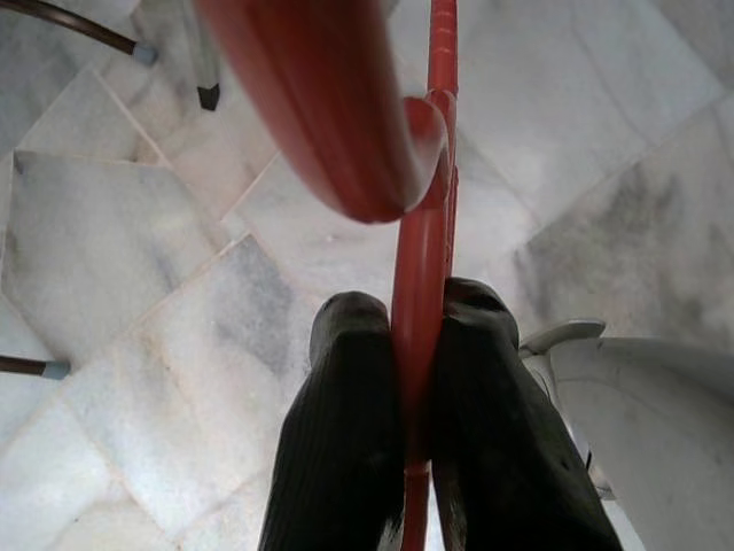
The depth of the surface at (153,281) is 68 cm.
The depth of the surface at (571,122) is 65 cm.
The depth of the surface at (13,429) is 69 cm.
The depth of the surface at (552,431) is 6 cm.
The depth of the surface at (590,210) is 64 cm.
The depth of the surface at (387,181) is 7 cm.
